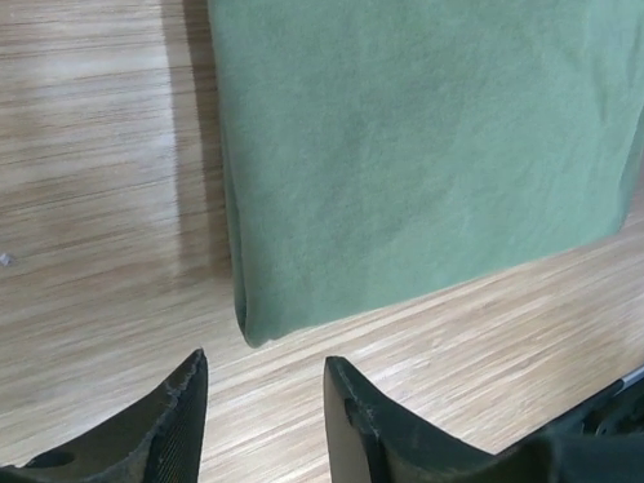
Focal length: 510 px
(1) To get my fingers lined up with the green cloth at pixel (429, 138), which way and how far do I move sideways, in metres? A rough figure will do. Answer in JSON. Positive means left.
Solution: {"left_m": -0.06}
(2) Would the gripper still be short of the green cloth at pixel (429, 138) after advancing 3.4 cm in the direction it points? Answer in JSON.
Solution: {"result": true}
